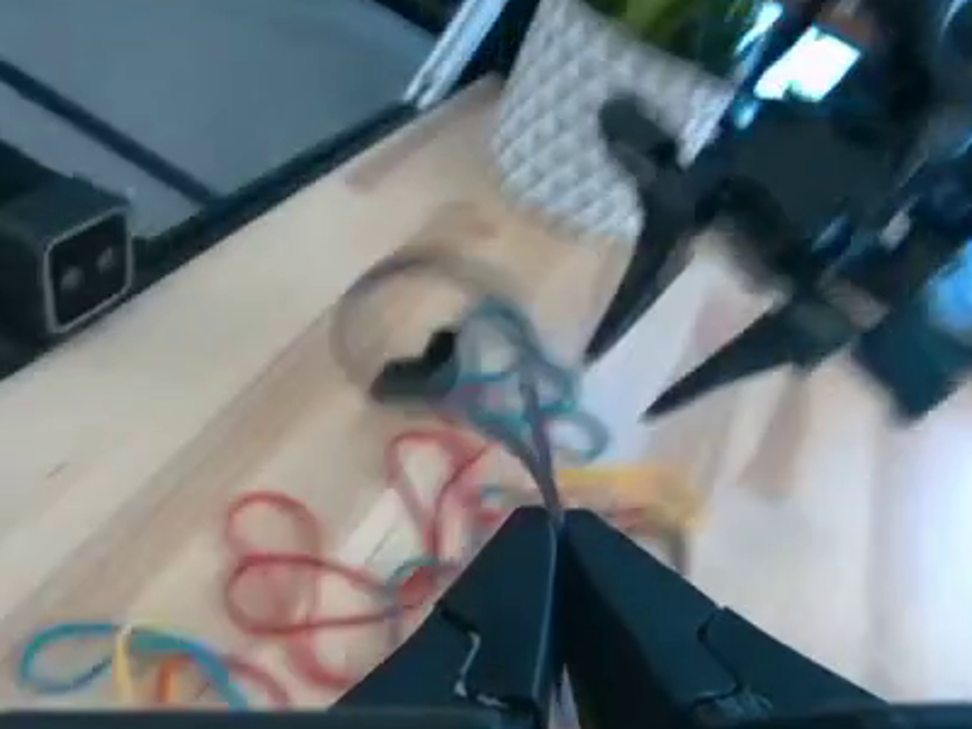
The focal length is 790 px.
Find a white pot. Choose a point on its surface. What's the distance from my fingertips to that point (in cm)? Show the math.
Where the fingertips would meet: pixel (573, 550), depth ≈ 10.9 cm
White pot: pixel (584, 64), depth ≈ 44.3 cm
Forward = object depth - fingertip depth = 44.3 - 10.9 = 33.4 cm
Right of the fingertips ≈ 3.9 cm
Down from the fingertips ≈ -21.5 cm
Distance = √(forward² + right² + down²) = √(33.4² + 3.9² + (-21.5)²) = 39.9 cm
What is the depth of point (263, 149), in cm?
187.1
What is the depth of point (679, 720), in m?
0.06
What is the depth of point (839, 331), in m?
0.31
